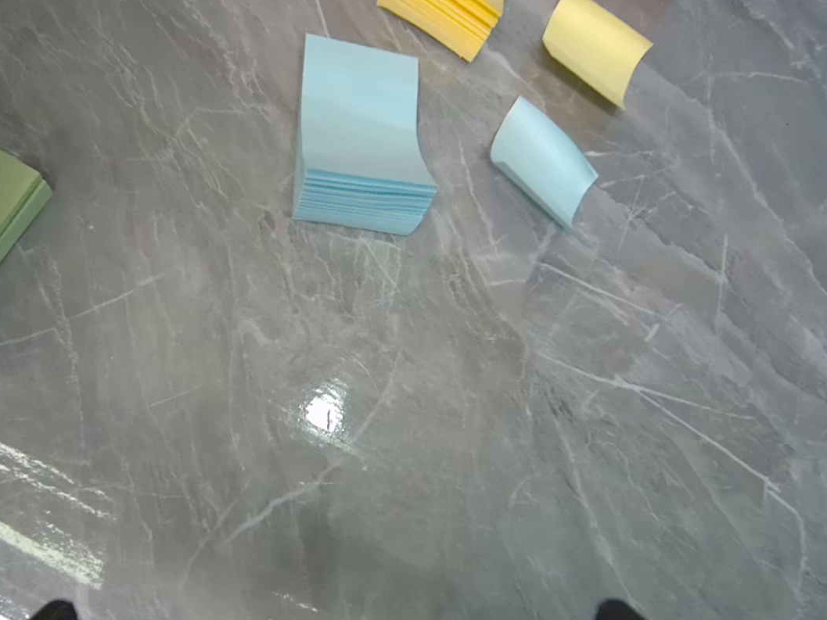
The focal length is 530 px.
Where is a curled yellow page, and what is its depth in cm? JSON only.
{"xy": [599, 48], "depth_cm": 27.0}
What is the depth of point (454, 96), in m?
0.249
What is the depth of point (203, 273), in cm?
20.8
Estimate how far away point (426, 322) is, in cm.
22.6
